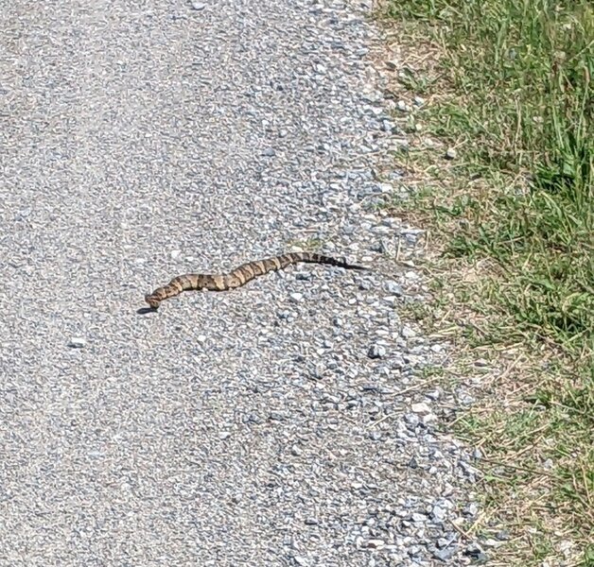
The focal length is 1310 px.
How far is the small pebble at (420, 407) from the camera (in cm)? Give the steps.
Edge pixels: (411, 409), (430, 408)
Real size ≈ 8.8 cm
Apparent size = √((430 − 411)² + (409 − 408)²) = 19 px
Depth = focal length × real size ÷ apparent size = 1310 × 8.8 ÷ 19 = 606.7 cm
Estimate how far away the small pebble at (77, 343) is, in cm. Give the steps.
Edge pixels: (68, 342), (86, 343)
Real size ≈ 8.9 cm
Apparent size = √((86 − 68)² + (343 − 342)²) = 18 px
Depth = focal length × real size ÷ apparent size = 1310 × 8.9 ÷ 18 = 647.7 cm
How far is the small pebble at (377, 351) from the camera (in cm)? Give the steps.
Edge pixels: (367, 353), (385, 352)
Real size ≈ 8.9 cm
Apparent size = √((385 − 367)² + (353 − 352)²) = 18 px
Depth = focal length × real size ÷ apparent size = 1310 × 8.9 ÷ 18 = 647.7 cm
